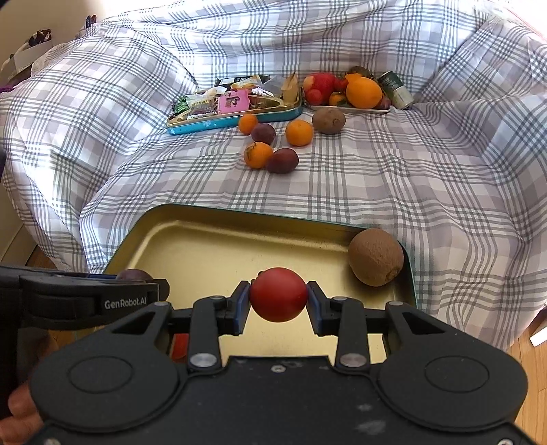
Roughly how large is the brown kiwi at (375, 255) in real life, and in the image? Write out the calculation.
Physical span ≈ 5.4 cm
Opposite edges: (355, 276), (394, 237)
Span in pixels = √((394 - 355)² + (276 - 237)²) = 55 px
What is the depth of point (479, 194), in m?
0.27
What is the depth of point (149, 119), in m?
0.51
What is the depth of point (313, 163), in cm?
35.8
